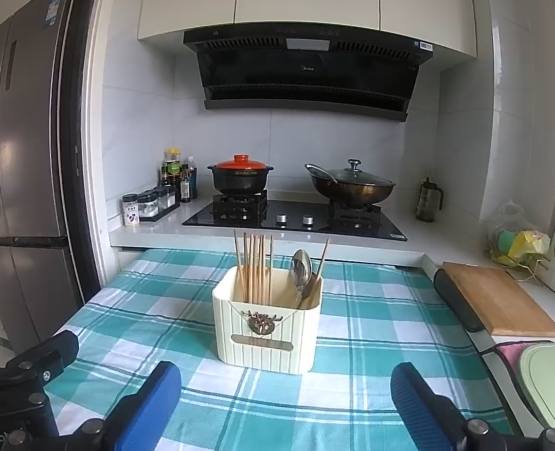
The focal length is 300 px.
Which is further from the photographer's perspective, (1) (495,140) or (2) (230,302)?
(1) (495,140)

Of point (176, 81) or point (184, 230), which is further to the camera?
point (176, 81)

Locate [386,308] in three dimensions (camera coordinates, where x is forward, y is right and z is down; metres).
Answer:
(0.636, 0.253, 0.184)

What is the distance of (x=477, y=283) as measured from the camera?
599 millimetres

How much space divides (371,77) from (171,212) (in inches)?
38.68

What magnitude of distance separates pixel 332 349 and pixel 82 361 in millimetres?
467

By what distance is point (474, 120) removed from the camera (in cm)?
90.5

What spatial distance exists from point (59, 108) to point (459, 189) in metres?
1.48

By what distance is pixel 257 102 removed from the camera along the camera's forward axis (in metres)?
1.25

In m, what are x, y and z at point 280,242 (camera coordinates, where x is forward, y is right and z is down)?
(0.884, 0.009, 0.050)

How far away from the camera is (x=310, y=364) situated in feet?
1.44

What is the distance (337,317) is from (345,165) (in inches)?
36.42

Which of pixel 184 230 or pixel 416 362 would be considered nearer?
pixel 416 362

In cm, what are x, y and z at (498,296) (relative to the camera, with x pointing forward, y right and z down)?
(54.1, 51.5, 13.9)

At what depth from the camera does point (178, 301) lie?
635 mm

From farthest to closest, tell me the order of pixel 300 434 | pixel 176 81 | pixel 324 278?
pixel 176 81 > pixel 324 278 > pixel 300 434

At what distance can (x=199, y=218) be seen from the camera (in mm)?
1065

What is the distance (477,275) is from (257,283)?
0.57 metres

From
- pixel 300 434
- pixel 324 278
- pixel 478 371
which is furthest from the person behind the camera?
pixel 324 278

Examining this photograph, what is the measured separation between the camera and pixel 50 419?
0.224ft

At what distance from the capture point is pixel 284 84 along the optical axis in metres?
1.16

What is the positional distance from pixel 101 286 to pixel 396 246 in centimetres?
100.5

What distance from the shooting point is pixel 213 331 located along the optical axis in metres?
0.54
